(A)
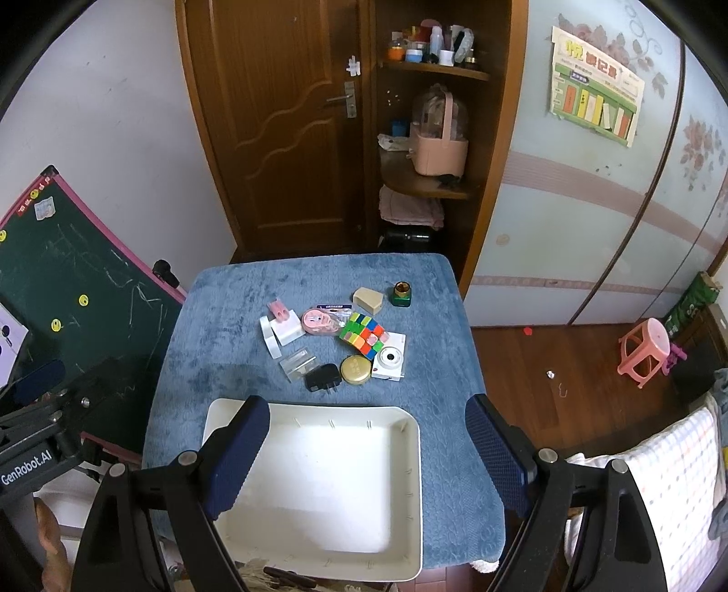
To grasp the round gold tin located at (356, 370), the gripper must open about 54 millimetres.
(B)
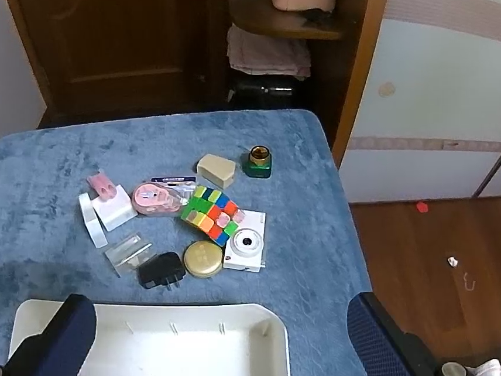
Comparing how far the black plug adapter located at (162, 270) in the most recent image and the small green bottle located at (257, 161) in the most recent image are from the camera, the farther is the small green bottle.
